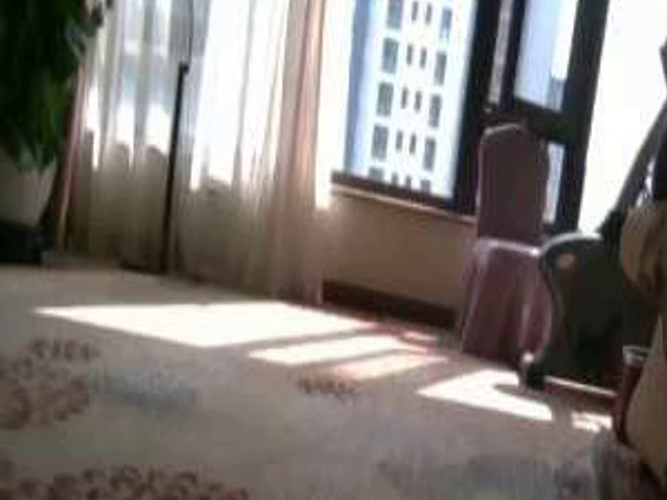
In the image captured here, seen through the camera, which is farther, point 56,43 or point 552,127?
point 552,127

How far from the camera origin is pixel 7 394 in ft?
6.443

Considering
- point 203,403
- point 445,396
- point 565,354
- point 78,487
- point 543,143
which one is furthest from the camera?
point 543,143

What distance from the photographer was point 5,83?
3.283m

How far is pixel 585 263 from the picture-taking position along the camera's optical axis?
3056 millimetres

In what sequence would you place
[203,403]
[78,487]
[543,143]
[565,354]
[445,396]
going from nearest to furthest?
1. [78,487]
2. [203,403]
3. [445,396]
4. [565,354]
5. [543,143]

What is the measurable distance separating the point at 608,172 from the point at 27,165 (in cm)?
282.5

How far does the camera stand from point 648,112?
152.85 inches

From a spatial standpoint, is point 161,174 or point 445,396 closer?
point 445,396

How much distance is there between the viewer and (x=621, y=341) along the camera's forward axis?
306.1 cm

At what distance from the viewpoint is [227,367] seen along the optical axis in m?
2.474

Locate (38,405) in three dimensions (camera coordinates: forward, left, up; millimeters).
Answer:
(1907, 693, -290)

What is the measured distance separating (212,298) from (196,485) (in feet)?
6.239

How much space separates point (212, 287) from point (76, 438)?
2.050m

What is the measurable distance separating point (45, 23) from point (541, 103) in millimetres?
2338

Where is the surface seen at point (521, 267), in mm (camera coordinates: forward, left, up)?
(3381, -892, -58)

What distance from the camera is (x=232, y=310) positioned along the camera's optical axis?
10.992ft

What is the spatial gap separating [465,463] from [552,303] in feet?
4.227

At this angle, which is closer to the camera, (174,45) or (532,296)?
(532,296)

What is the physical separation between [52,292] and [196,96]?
4.106 ft

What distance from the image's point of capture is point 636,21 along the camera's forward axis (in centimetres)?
391.3

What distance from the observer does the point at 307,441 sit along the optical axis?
6.423 feet

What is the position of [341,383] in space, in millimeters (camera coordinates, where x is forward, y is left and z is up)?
(2544, -32, -348)
